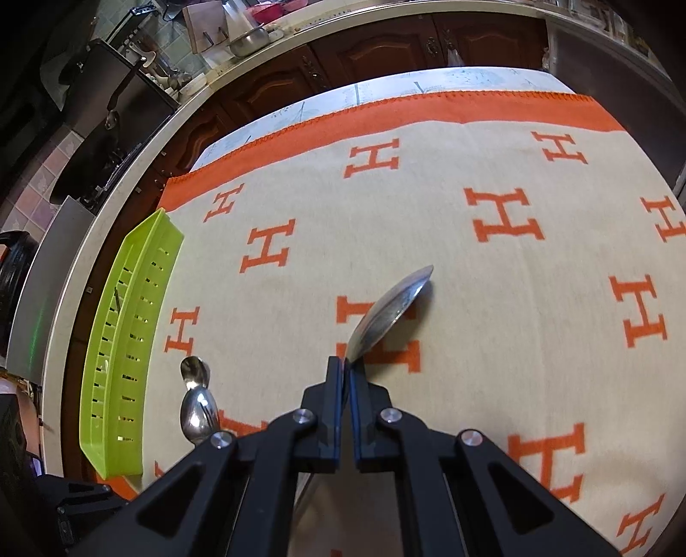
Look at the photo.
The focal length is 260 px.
how far away is the point at <547, 199> from the camera in this shot
In centimeters, please. Digits only.
=> 13.0
In terms of distance to the camera, which is greater: the point at <141, 404> or the point at <534, 209>?
=> point at <141, 404>
So how far away from us is the point at <275, 200> in this picture (centimeters)? Digits only.
=> 22.5
Along the viewing direction, how far away is the point at <154, 470> (centimeters)? Digits only.
=> 15.1
Tell which is farther away: the point at <169, 110> or the point at <297, 146>.
=> point at <169, 110>
What's the length of the vector from the point at <154, 470> to the point at <275, 200> (centimeters)? Digits only.
=> 28.1
